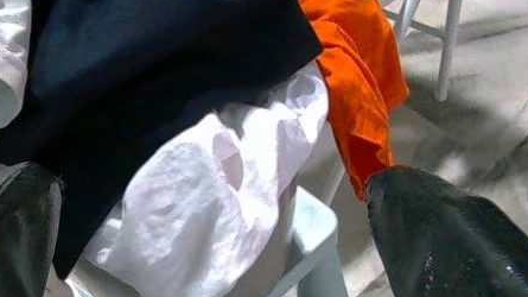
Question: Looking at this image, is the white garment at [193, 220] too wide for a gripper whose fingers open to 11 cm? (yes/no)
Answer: no

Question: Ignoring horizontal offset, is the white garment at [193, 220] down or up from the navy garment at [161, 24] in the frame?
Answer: down

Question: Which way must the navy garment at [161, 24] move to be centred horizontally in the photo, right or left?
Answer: right

